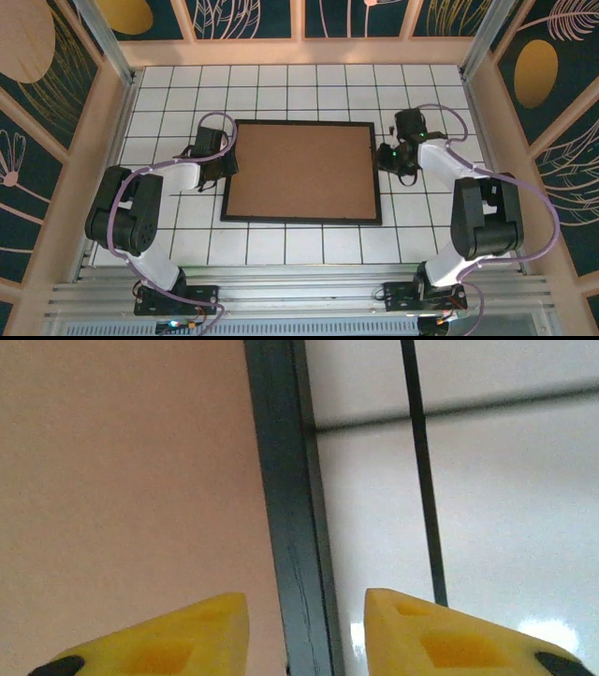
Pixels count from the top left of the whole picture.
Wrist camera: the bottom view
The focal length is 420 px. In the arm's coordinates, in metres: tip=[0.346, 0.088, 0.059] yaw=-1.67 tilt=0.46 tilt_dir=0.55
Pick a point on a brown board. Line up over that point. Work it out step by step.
Brown board: at (97, 412)
Going straight down, the gripper lands at: (344, 547)
Error right in the picture ≈ -0.093 m
Error up in the picture ≈ 0.047 m
Picture right, in the arm's axes = (cos(yaw), sin(yaw)) = (cos(-1.67), sin(-1.67)) = (-0.099, -0.995)
Picture up, in the arm's axes = (-sin(yaw), cos(yaw)) = (0.995, -0.099)
Move = error right × picture right + error up × picture up = -0.093 × (-0.099, -0.995) + 0.047 × (0.995, -0.099) = (0.056, 0.088) m
Target = tip + move = (0.346, 0.088) + (0.056, 0.088) = (0.402, 0.176) m
Length of the move = √(0.056² + 0.088²) = 0.104 m
Already lined up (within 0.02 m)? 0.104 ≥ 0.02, so no
